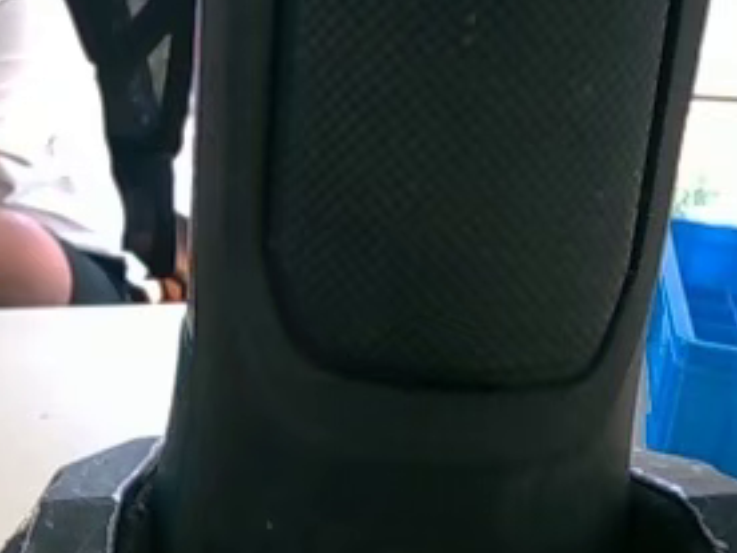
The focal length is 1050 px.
What's the spatial distance between the spot at pixel (x=361, y=332) and the spot at pixel (x=38, y=20)? In millimeters, please.
About 1296 mm.

the depth at the spot at pixel (x=660, y=86)? In millimeters, please.
Roughly 66 mm.

So how far away from us is the spot at pixel (x=420, y=500) in this picture? In millimeters, please.
Looks like 68 mm.

What is the Euclidean distance between the spot at pixel (x=660, y=86) and the spot at pixel (x=604, y=370)? In millimeters, please.
Roughly 18 mm.

how far away is the spot at pixel (x=604, y=370) from the camera in this shot
In millimeters, please.
Close to 69 mm.

Which one is closer up, the spot at pixel (x=361, y=332) or the spot at pixel (x=38, y=20)?
The spot at pixel (x=361, y=332), by the look of it.

